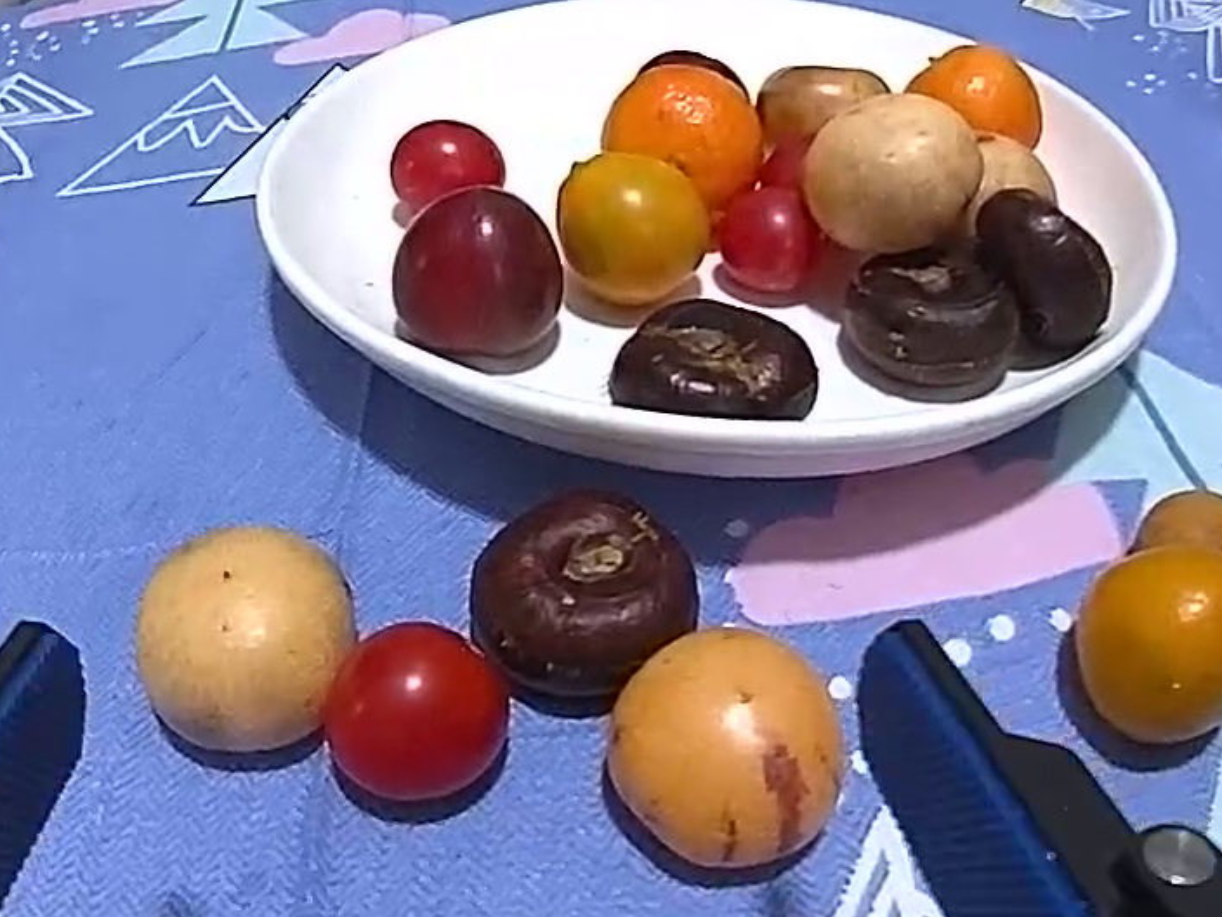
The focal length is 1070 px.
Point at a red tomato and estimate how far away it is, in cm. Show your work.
Position in the image: (412, 716)
Edge pixels: (347, 655), (481, 776)
Size in the image = √((481 - 347)² + (776 - 655)²) = 181 px
Physical size ≈ 3.0 cm
Depth = focal length · physical size / size in the image = 1070 · 3.0 / 181 = 17.7 cm
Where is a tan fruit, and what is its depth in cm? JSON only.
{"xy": [247, 631], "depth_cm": 17.6}
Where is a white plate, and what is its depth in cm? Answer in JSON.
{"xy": [528, 73], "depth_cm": 37.1}
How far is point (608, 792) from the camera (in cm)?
17.4
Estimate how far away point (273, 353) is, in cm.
28.3
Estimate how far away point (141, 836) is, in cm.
17.1
